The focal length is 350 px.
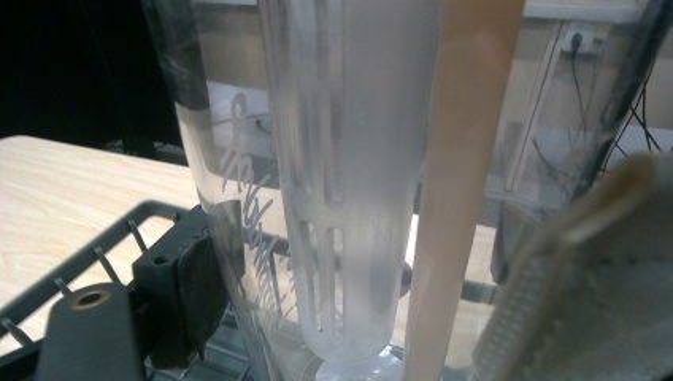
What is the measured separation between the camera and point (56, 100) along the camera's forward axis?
3.464ft

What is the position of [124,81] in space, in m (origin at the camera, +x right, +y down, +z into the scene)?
(-0.729, -0.374, 1.182)

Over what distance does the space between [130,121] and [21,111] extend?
324 mm

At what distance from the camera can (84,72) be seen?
111.9 centimetres

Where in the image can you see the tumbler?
(342, 197)

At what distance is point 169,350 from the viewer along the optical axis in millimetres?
73

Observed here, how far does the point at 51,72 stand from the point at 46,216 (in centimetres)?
96.8

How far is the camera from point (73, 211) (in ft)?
1.13

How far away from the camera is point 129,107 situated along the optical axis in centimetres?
123.3

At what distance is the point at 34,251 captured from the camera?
301 millimetres

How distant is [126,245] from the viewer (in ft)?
1.01

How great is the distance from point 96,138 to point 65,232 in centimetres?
109.4

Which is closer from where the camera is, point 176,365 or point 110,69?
point 176,365

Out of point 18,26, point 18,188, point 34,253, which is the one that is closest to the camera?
point 34,253

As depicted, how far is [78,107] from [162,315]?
4.481 feet

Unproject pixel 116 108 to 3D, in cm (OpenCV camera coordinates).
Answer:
(-78.2, -29.1, 122.3)

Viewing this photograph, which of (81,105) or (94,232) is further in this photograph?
(81,105)

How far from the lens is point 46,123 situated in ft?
3.42
